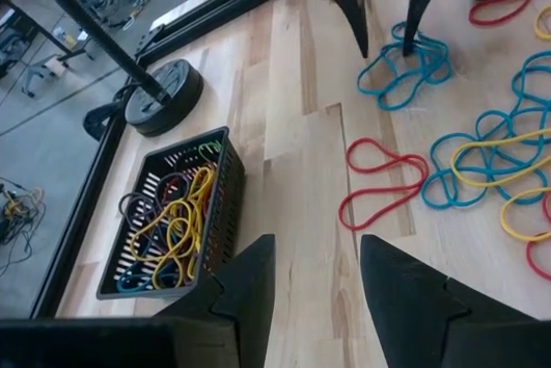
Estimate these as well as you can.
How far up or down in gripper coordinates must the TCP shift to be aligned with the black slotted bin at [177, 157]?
31 mm down
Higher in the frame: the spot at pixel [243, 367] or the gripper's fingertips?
the gripper's fingertips
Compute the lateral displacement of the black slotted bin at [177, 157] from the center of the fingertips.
125 mm left
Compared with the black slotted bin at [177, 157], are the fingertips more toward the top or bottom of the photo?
bottom
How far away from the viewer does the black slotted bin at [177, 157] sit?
347 mm
